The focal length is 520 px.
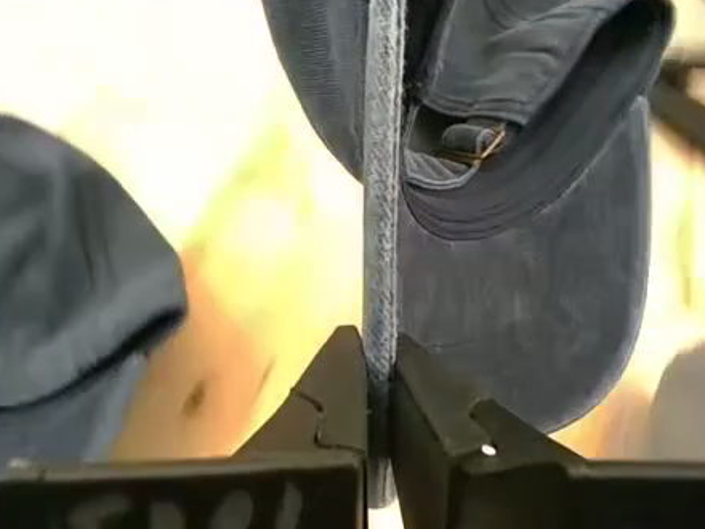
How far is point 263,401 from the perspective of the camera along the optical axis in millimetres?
284

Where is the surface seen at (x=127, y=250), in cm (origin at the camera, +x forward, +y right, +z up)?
(26.1, -11.6, 0.7)

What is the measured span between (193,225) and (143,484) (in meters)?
0.28

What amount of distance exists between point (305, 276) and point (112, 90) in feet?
0.55

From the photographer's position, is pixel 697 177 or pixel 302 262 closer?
pixel 302 262

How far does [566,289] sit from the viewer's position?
0.17 metres

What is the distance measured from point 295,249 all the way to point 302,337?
57 millimetres

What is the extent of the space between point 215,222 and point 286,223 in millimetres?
45

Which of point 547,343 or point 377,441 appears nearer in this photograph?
point 377,441

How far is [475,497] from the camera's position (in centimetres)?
5.6

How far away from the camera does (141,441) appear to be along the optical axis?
250 mm

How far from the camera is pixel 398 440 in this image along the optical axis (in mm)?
86

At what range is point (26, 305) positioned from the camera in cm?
23.5

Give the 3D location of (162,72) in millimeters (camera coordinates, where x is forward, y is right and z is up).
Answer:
(336, -126, 127)

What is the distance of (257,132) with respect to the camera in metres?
0.35

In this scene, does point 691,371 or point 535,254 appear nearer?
point 535,254

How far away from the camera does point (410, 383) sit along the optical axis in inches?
3.16
